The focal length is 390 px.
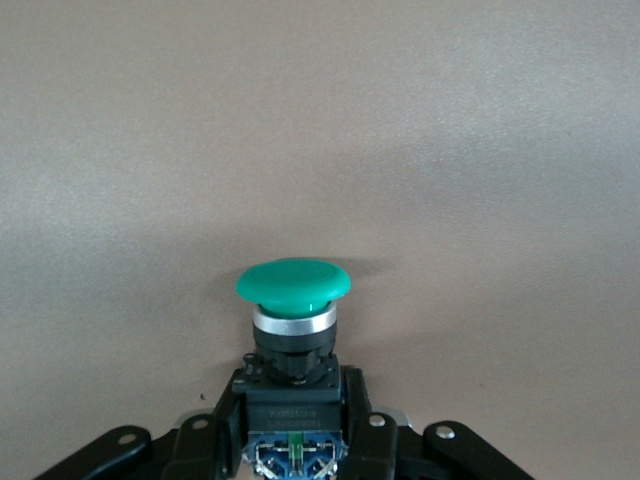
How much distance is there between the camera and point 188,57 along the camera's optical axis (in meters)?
0.14

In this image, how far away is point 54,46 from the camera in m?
0.14

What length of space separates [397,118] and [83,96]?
114 mm

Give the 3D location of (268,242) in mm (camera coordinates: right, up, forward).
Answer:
(-21, 1, 148)

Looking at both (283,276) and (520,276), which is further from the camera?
(520,276)

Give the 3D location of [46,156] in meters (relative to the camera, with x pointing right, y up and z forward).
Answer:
(-0.101, 0.032, 0.140)

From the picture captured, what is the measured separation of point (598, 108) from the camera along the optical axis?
0.15 meters

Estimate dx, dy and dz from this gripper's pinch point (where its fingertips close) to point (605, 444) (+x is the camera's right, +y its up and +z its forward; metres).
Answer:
(0.132, -0.024, 0.002)

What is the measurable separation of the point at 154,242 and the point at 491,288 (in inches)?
5.23

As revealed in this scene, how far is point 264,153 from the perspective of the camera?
144 millimetres

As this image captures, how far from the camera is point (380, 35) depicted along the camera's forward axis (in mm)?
140

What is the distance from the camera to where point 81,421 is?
15.5 cm

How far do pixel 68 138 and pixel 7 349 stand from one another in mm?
85

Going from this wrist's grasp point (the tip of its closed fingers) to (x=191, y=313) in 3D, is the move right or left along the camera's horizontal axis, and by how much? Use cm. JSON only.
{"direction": "left", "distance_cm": 4.1}

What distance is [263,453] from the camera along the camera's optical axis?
0.434ft

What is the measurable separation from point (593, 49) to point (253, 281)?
5.96 inches

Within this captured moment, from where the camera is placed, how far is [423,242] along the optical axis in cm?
15.1

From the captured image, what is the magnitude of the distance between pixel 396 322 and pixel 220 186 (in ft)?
0.28

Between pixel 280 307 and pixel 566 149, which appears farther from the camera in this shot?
pixel 566 149

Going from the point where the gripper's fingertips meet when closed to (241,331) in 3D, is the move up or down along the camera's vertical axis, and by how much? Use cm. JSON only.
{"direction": "up", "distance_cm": 2.8}

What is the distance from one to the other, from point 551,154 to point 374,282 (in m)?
0.08

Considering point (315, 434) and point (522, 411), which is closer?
point (315, 434)

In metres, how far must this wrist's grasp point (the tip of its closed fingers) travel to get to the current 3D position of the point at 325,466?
0.04

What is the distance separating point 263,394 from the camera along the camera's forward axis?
127 millimetres

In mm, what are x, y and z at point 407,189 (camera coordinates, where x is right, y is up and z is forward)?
(32, 21, 148)
